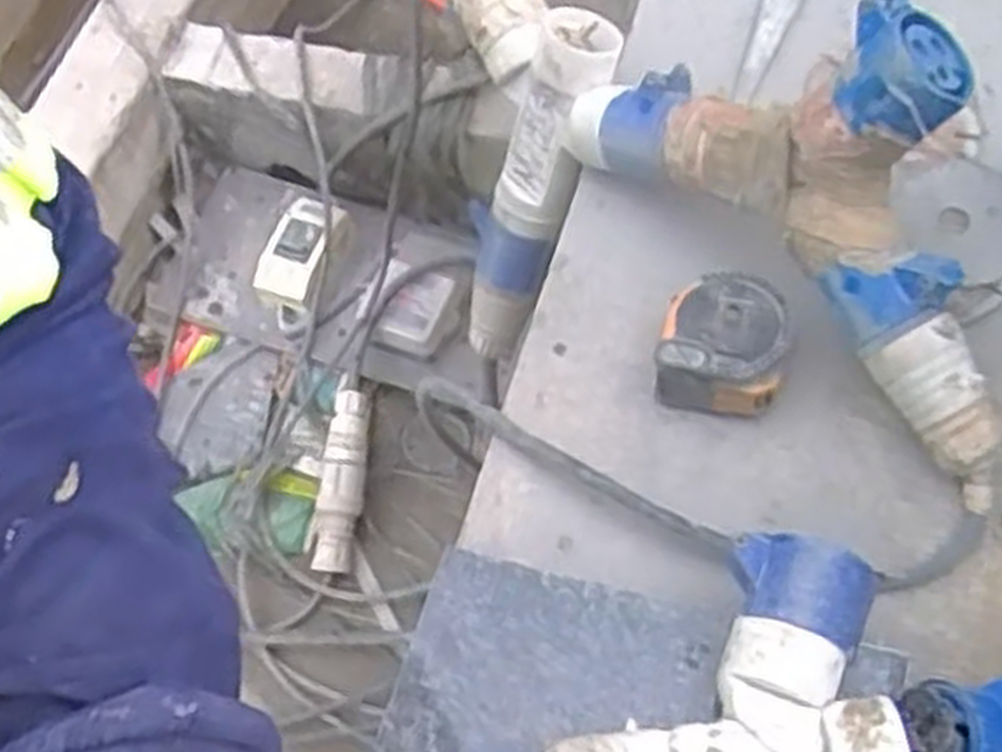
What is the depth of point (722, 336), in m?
0.58
